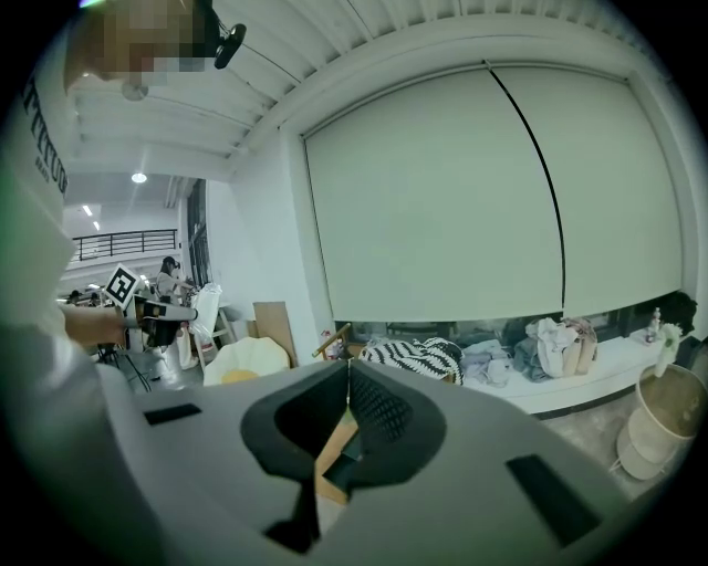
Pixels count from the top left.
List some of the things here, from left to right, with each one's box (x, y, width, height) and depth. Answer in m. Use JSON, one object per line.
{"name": "white roller blind", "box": [306, 72, 255, 250], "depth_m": 0.950}
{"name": "black and white striped cloth", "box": [360, 338, 104, 47], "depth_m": 0.657}
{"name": "gray cloth", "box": [460, 353, 32, 24], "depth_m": 0.899}

